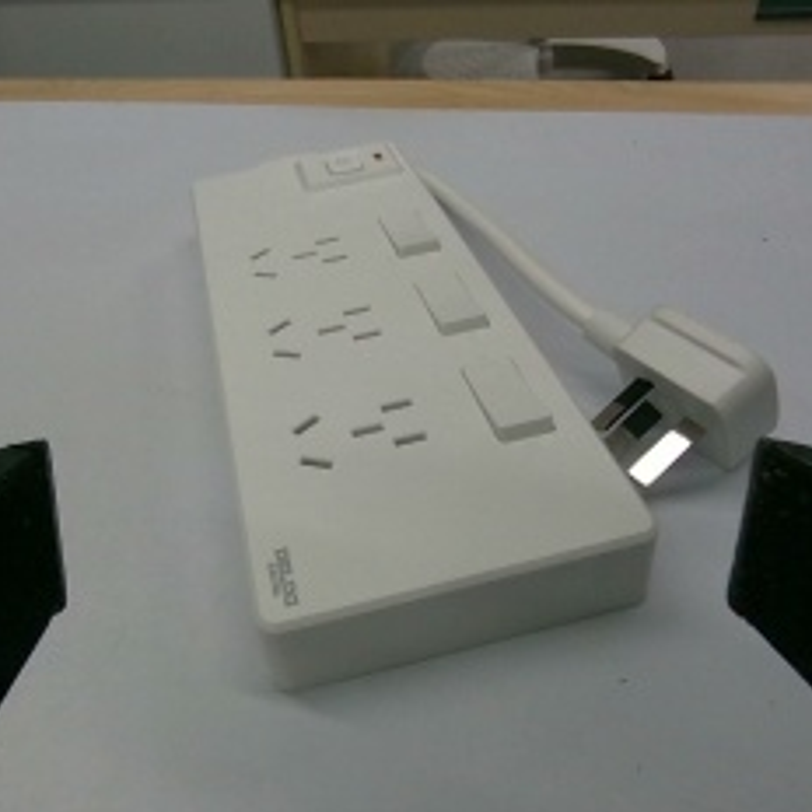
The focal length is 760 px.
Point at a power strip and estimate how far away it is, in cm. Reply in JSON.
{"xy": [393, 383], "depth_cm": 19.9}
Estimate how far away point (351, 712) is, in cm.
16.1
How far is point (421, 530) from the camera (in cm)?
16.3
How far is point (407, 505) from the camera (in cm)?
16.9
